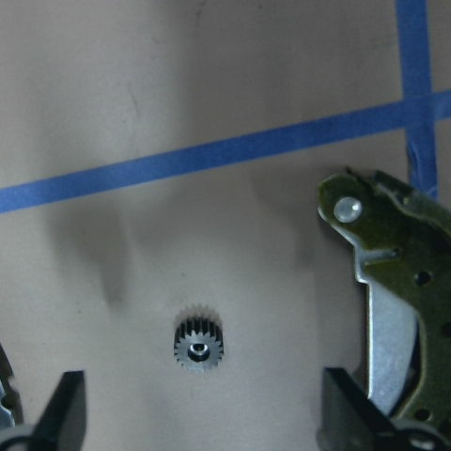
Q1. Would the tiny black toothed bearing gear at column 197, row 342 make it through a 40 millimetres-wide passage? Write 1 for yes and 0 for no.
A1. 1

